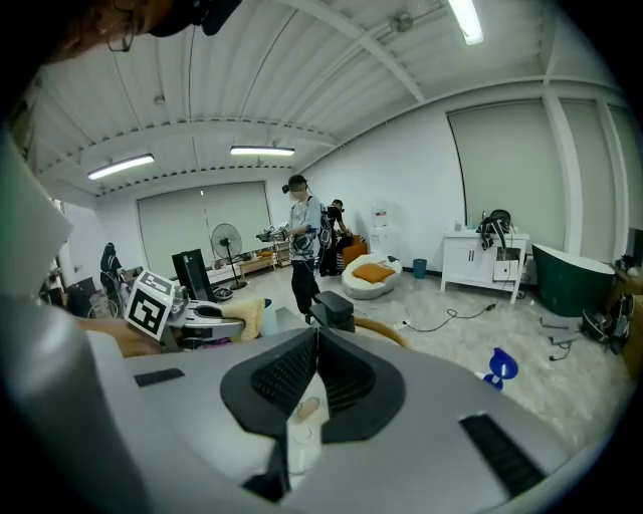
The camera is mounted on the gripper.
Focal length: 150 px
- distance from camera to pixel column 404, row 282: 7 feet
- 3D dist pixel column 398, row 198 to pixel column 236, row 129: 9 feet
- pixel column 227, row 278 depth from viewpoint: 12 feet
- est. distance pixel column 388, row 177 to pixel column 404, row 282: 6 feet
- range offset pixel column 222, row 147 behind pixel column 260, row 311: 7 feet
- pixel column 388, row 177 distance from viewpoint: 8 feet
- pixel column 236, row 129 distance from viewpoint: 6 feet
